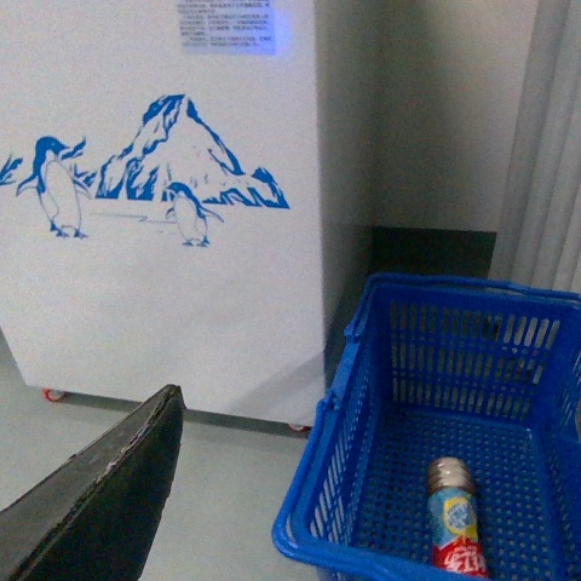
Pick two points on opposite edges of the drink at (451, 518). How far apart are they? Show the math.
Physical span ~ 5.6 cm
Edge pixels: (430, 522), (475, 515)
Span in the image = sqrt((475 - 430)**2 + (522 - 515)**2) = 46 px
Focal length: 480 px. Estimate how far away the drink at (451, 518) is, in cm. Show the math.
Depth = focal length * physical span / span in the image = 480 * 5.6 / 46 = 58.4 cm
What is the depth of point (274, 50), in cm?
46.0
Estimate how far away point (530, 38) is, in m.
0.910
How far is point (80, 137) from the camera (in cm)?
52.8
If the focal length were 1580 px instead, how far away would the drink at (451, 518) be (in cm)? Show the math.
Depth = focal length * physical span / span in the image = 1580 * 5.6 / 46 = 192.3 cm
